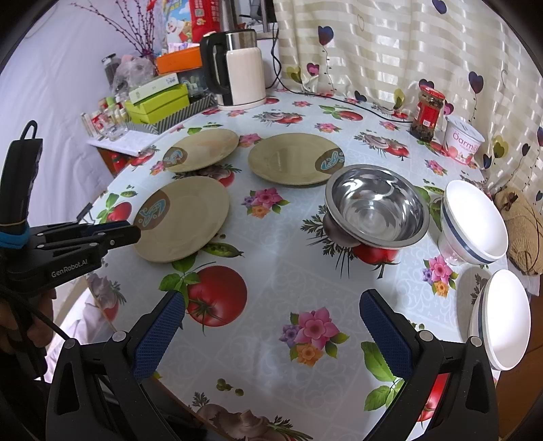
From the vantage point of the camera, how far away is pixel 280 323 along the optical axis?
0.18 meters

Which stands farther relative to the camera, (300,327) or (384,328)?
(300,327)

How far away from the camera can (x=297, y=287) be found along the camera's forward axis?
7.90 inches

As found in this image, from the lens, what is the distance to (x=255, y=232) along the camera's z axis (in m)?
0.24

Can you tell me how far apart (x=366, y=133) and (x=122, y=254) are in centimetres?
50.2

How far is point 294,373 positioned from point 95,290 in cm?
27.5

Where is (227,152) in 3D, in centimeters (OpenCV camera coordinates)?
(-7.2, -13.1, 32.9)

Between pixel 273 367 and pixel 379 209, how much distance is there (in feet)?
0.73

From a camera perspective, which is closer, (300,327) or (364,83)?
(300,327)

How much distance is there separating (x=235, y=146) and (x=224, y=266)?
21.8 centimetres

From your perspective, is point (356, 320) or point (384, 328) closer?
point (384, 328)

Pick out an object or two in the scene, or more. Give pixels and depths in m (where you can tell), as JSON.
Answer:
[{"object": "steel bowl", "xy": [375, 205], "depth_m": 0.250}, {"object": "yogurt tub", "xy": [463, 142]}, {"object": "sauce jar", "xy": [426, 114], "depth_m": 0.318}]

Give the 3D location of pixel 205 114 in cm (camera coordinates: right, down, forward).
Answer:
(-18.4, -32.8, 50.5)

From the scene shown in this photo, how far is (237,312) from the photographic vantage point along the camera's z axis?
0.622ft

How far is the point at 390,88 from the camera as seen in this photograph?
42.1 centimetres

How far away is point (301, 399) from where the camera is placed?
13.4cm

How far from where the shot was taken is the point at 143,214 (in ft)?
0.88

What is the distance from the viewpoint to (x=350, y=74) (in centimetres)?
44.4
